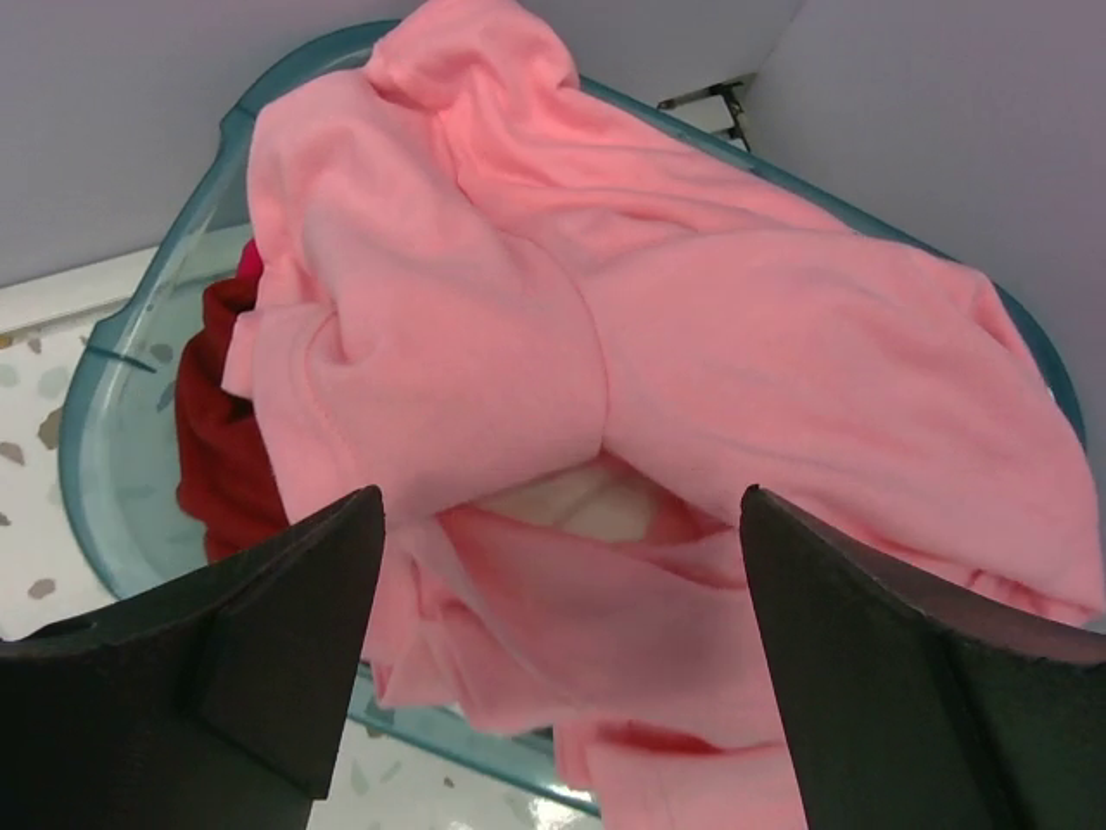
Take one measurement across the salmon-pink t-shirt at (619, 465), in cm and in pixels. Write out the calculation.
Real size ≈ 19.4 cm
Endpoints: (472, 720), (780, 190)
Size in the image = √((780 − 472)² + (720 − 190)²) = 613 px
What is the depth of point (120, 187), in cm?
28.3
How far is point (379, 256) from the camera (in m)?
0.19
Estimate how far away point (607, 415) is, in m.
0.19
